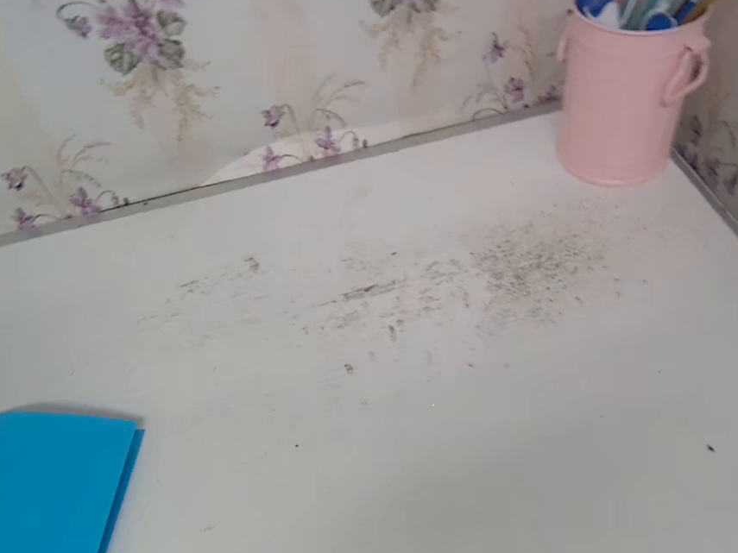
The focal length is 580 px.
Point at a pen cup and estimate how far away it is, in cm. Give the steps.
Pixel: (633, 72)
Edge pixels: (629, 184), (634, 31)
Size in pixels = sqrt((634 - 629)^2 + (184 - 31)^2) = 153 px
True size: about 11.4 cm
Distance = focal length * true size / size in pixels = 580 * 11.4 / 153 = 43.2 cm
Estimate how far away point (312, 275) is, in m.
0.464
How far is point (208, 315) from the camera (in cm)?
44.9
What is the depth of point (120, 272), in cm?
49.1
